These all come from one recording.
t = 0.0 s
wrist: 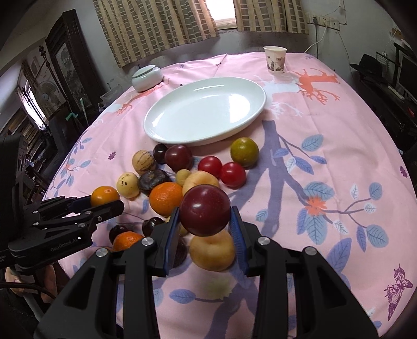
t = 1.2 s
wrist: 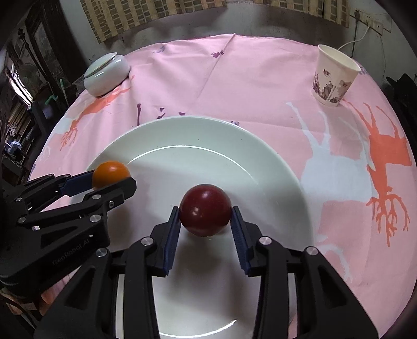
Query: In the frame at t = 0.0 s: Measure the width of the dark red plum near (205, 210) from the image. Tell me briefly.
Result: My estimate is 37 millimeters.
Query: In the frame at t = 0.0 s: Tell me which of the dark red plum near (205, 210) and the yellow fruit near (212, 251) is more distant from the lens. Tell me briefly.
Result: I think the yellow fruit.
